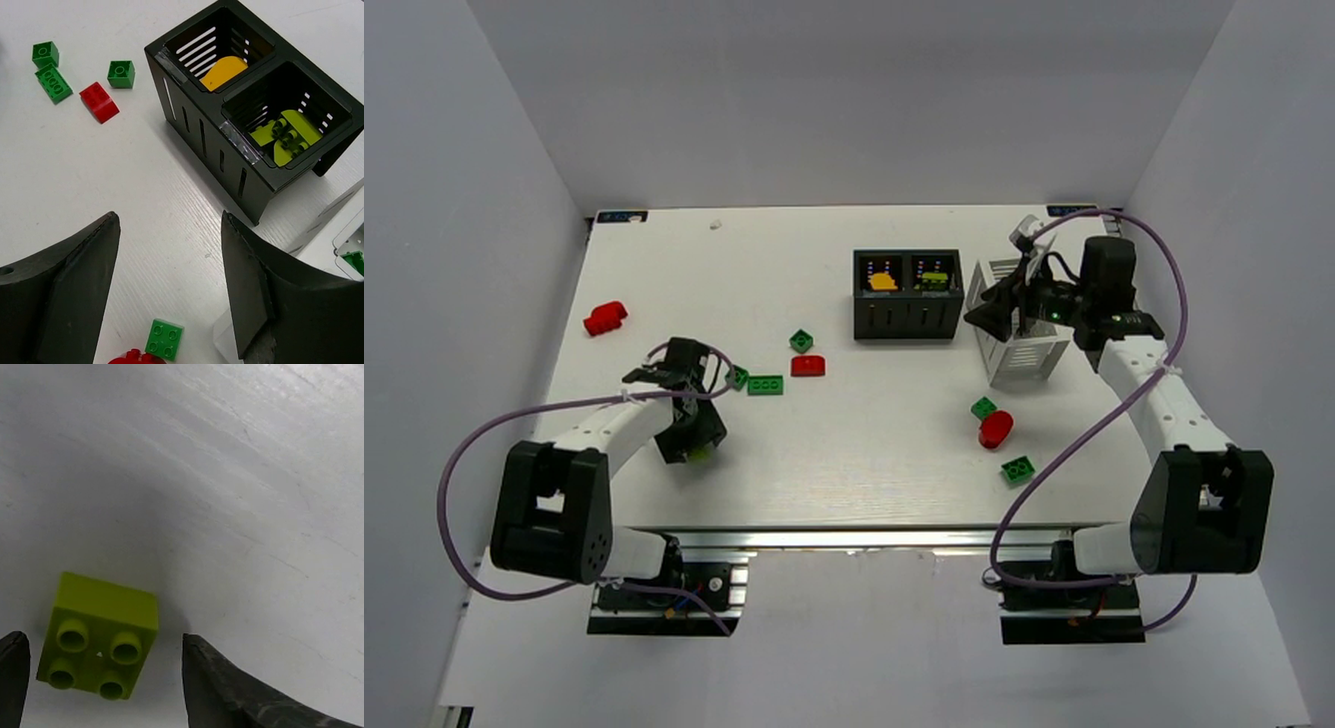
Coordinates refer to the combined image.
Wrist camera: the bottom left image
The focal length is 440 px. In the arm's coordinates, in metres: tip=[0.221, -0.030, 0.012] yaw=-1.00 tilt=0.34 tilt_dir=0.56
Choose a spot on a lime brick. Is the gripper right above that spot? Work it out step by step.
Lime brick: pixel (100, 637)
Spot straight below the gripper: (104, 643)
Gap right in the image ≈ 0.000 m
Gap up in the image ≈ 0.014 m
Image right, in the arm's axes = (cos(yaw), sin(yaw)) = (cos(-1.00), sin(-1.00)) = (0.540, -0.841)
Image up, in the arm's axes = (-sin(yaw), cos(yaw)) = (0.841, 0.540)
Move = gap right × image right + gap up × image up = 0.000 × (0.540, -0.841) + 0.014 × (0.841, 0.540) = (0.012, 0.008) m
Goal = tip + move = (0.221, -0.030) + (0.012, 0.008) = (0.233, -0.022) m
Distance to move = √(0.012² + 0.008²) = 0.014 m
Lined up (within 0.02 m)? 0.014 < 0.02, so yes
